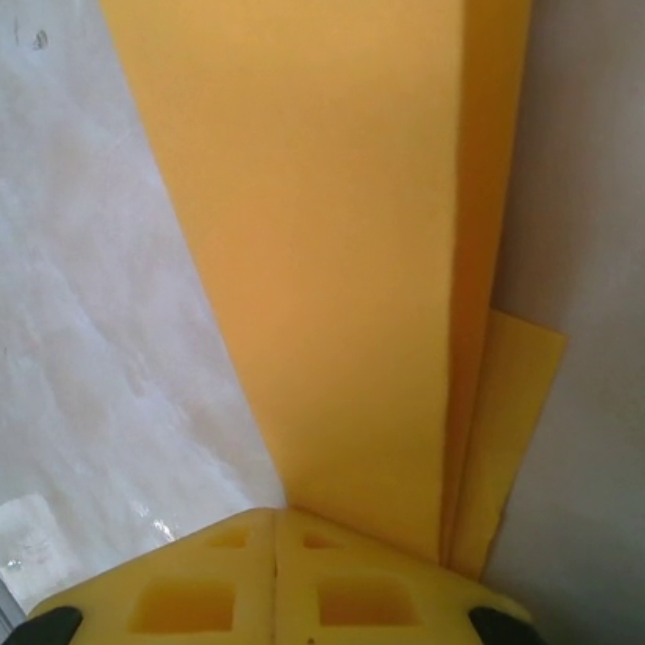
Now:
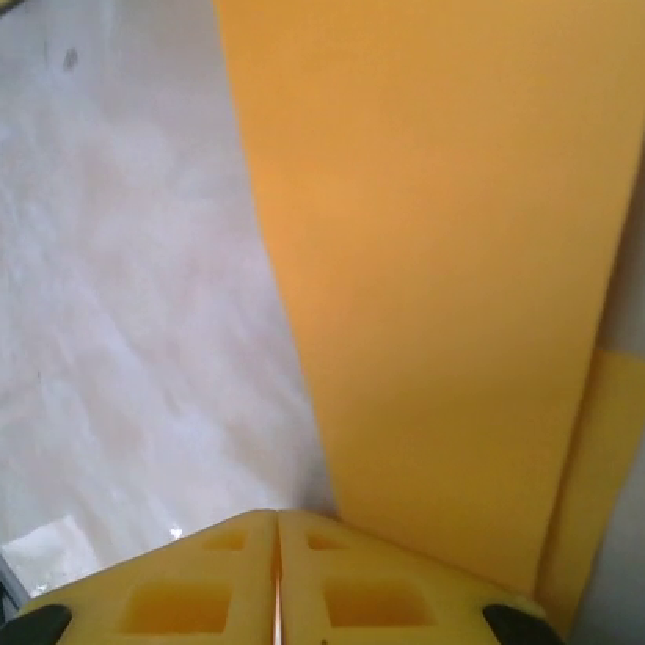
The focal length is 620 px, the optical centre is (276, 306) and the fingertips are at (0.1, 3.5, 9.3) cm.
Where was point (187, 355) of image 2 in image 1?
[150, 336]
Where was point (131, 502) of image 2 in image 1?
[94, 479]
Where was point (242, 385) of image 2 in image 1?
[201, 366]
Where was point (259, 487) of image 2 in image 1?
[216, 463]
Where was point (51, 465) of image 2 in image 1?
[17, 441]
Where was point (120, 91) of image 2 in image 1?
[87, 75]
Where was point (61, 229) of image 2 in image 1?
[30, 208]
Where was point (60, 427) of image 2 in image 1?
[26, 403]
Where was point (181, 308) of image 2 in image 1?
[144, 290]
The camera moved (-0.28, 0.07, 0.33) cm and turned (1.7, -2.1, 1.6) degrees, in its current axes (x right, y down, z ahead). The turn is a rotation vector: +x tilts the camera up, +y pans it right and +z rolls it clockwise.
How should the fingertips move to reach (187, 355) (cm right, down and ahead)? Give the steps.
In image 1: (150, 336)
Lens distortion: small
Without the rotation = (150, 336) rotated by (-1.7, 2.1, -1.6) degrees = (174, 357)
Disparity in x = 174 - 187 = -13 px
Pixels from centre = 174 - 276 = -102 px
Depth = (focal length · move right - pixels from centre · move ahead) / disparity = (620 · (-0.28) - (-102) · 0.33) / (-13) = (-173.6 - (-33.66)) / (-13) = -139.94 / (-13) = 10.8 cm
Right of the camera = (x - centre x) · depth / focal length = (187 - 276) · 10.8 / 620 = -1.6 cm
Down from the camera = (y - centre y) · depth / focal length = (355 - 306) · 10.8 / 620 = 0.9 cm
From the fingertips = (right, down, depth) - fingertips = (-1.6, 0.9, 10.8) - (0.1, 3.5, 9.3) = (-1.7, -2.6, 1.5) cm
Between the fingers? no
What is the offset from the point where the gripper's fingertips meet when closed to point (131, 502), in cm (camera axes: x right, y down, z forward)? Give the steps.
In image 1: (94, 479)
Lens distortion: small
Without the rotation = (94, 479) rotated by (-1.7, 2.1, -1.6) degrees = (122, 502)
Disparity in x = 122 - 131 = -9 px, too small to triangulate
Depth ≈ 13.4 cm
Right of the camera = (x - centre x) · depth / focal length = (131 - 276) · 13.4 / 620 = -3.1 cm
Down from the camera = (y - centre y) · depth / focal length = (502 - 306) · 13.4 / 620 = 4.2 cm
From the fingertips = (right, down, depth) - fingertips = (-3.1, 4.2, 13.4) - (0.1, 3.5, 9.3) = (-3.2, 0.7, 4.1) cm
Between the fingers? no
